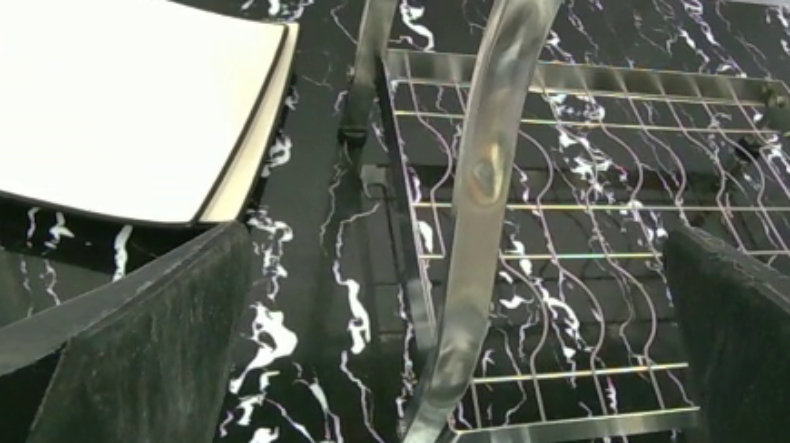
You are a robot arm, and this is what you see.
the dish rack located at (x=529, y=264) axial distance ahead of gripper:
19.2 cm
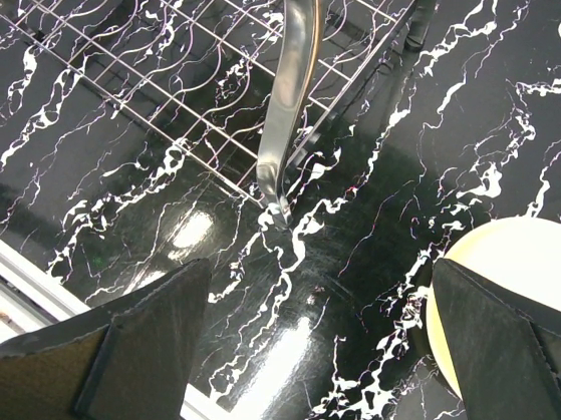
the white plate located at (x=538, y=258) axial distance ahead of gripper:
14.2 cm
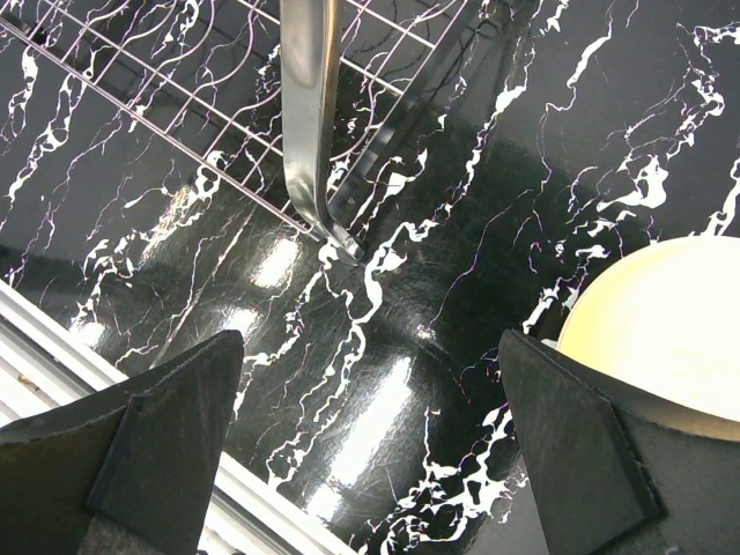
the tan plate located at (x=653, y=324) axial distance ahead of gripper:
9.7 cm
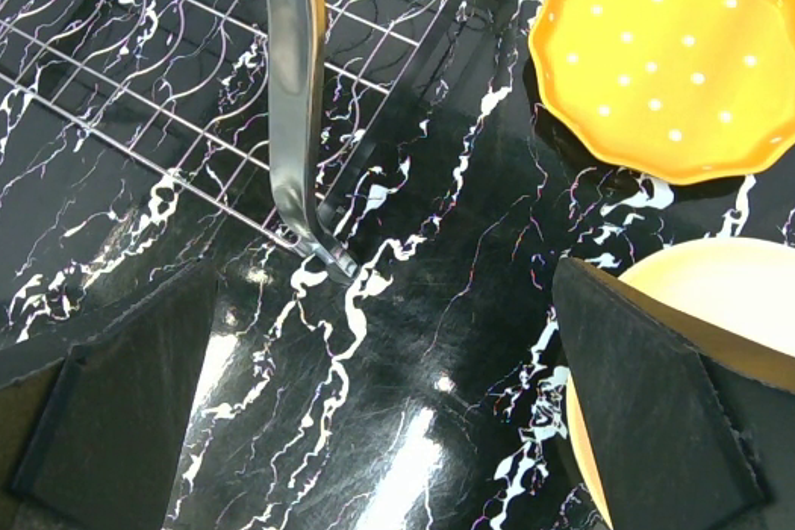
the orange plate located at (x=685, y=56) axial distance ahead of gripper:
25.8 cm
